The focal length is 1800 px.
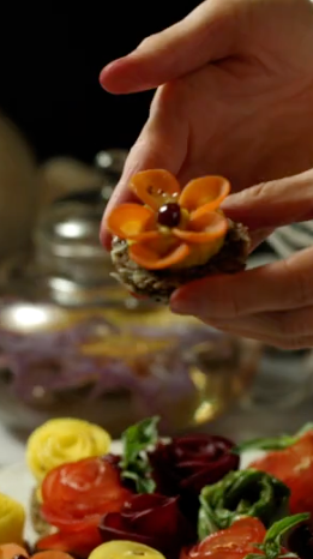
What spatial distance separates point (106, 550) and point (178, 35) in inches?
12.7

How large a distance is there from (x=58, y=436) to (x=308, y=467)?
179 millimetres

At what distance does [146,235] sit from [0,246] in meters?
0.68

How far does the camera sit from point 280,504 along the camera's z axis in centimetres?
109

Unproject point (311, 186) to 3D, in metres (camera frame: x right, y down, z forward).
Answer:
(0.09, -0.05, 1.00)

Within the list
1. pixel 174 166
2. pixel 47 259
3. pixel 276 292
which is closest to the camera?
pixel 276 292

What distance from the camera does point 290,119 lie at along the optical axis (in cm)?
123

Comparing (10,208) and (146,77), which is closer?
(146,77)

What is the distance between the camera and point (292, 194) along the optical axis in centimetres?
101

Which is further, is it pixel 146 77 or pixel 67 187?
pixel 67 187

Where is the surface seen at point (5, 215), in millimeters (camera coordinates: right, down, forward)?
(-141, -60, 1681)

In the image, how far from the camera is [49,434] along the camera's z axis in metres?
1.21

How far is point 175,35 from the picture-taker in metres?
1.12

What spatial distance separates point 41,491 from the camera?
3.75 ft

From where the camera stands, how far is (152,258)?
1.02 meters

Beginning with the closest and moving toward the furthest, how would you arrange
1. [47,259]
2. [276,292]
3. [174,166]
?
1. [276,292]
2. [174,166]
3. [47,259]

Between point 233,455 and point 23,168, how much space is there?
63 cm

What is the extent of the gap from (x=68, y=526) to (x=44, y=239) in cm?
44

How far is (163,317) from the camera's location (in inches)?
57.0

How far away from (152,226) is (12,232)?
67cm

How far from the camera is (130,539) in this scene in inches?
41.9

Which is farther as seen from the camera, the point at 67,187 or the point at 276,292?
the point at 67,187

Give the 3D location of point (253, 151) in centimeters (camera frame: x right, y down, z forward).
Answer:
(7, -9, 123)
